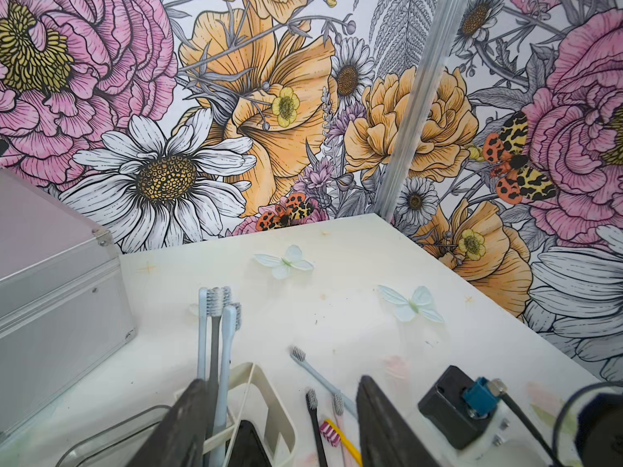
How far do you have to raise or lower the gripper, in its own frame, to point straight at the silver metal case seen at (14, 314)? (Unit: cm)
Down: 8 cm.
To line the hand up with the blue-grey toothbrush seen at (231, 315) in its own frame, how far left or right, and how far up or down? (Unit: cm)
Left: 4 cm; down: 5 cm.
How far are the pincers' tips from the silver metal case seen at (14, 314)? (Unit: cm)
Approximately 28 cm.
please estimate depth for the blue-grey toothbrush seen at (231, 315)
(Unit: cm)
Approximately 19 cm.
